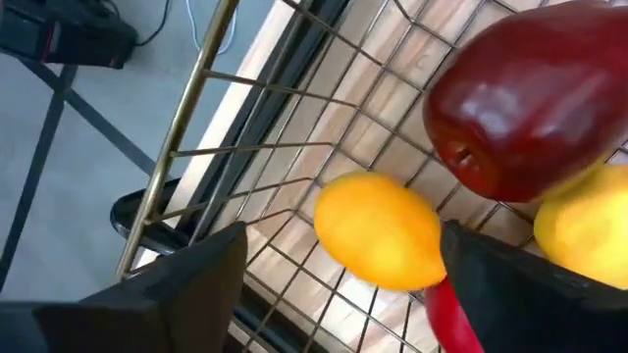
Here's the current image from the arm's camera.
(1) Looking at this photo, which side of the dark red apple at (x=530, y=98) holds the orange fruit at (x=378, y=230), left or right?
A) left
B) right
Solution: A
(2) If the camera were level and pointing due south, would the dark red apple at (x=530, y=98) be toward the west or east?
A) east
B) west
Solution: B
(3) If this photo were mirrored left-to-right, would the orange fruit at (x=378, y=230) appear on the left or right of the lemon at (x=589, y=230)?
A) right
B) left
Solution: A
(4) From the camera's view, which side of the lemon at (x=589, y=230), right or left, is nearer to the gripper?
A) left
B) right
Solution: A
